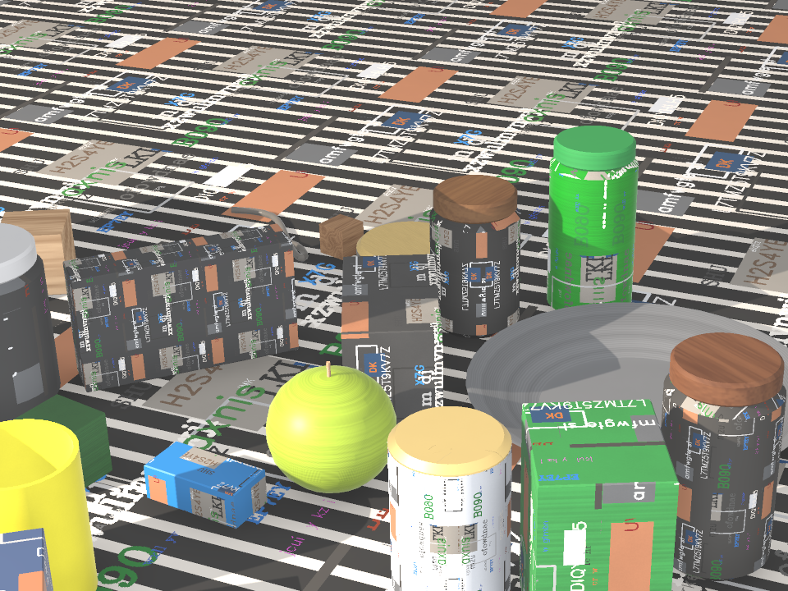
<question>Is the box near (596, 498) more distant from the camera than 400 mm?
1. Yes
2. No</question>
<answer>1</answer>
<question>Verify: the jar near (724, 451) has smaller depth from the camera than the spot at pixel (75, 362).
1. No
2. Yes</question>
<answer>2</answer>
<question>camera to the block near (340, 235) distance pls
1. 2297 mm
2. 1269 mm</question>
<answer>2</answer>
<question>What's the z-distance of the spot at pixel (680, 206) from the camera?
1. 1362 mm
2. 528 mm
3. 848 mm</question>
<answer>1</answer>
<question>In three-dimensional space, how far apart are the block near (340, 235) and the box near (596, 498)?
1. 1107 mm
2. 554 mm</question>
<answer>2</answer>
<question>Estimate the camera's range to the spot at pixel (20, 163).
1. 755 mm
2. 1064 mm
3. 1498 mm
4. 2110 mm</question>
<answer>3</answer>
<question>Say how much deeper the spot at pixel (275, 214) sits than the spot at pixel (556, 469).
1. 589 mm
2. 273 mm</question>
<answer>1</answer>
